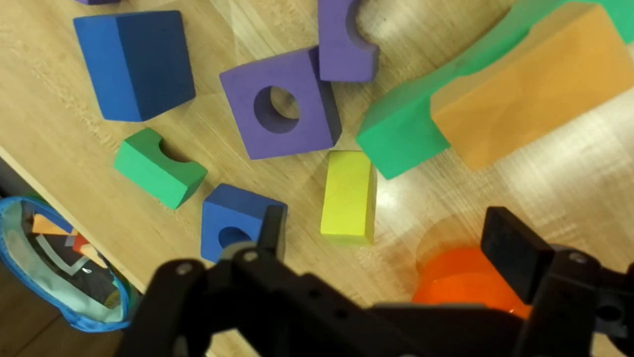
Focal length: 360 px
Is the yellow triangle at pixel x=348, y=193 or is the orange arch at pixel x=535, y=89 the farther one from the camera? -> the yellow triangle
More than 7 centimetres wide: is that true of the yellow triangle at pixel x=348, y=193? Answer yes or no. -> no
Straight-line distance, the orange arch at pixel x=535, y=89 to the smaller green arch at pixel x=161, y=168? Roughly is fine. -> approx. 31 centimetres
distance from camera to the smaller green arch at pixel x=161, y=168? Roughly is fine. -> approx. 35 centimetres
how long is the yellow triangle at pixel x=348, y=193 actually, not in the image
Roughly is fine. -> approx. 8 centimetres
